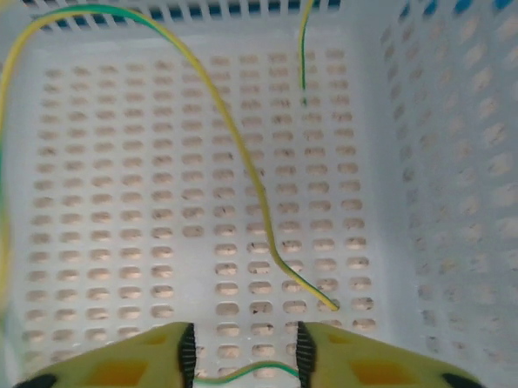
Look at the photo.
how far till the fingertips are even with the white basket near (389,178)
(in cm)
Still 8.6 centimetres.
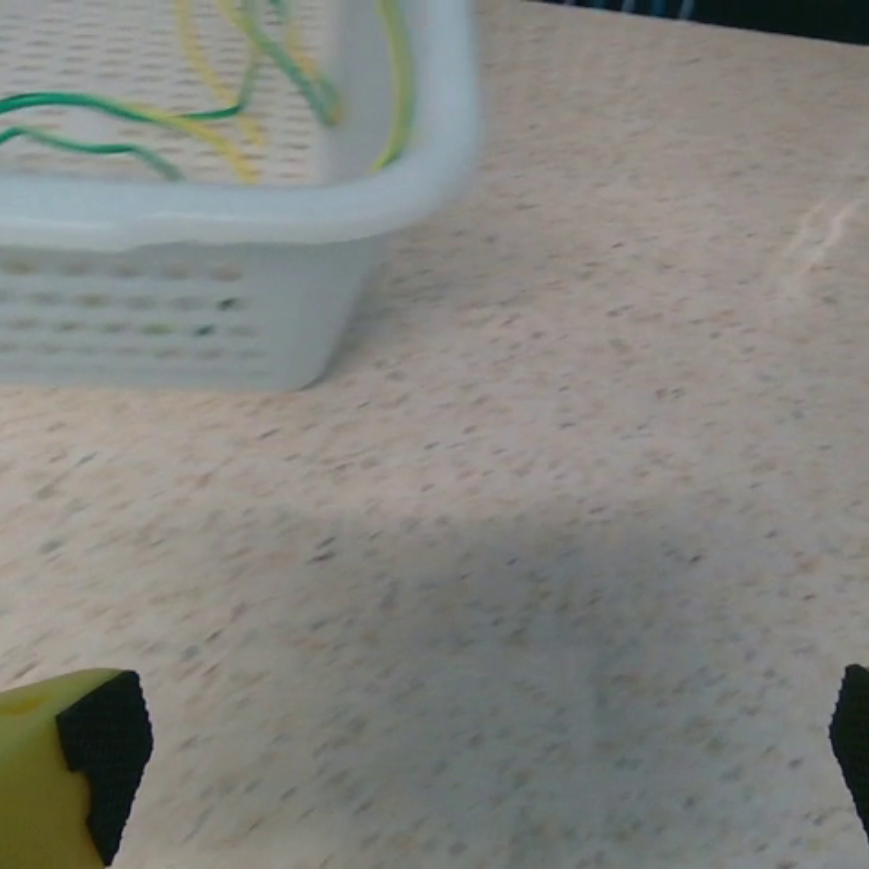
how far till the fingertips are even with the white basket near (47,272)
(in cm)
Still 9.0 centimetres.
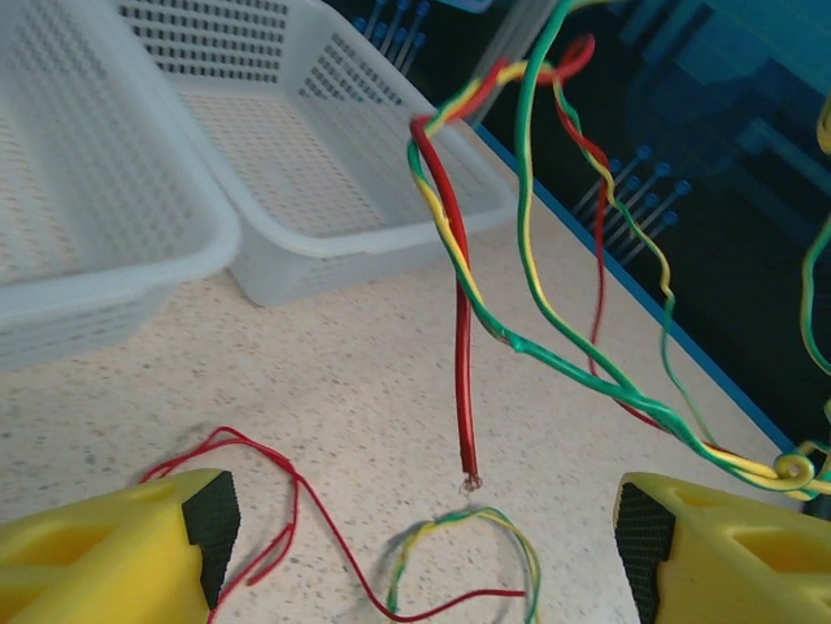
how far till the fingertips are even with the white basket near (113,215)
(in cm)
Still 23.6 centimetres.
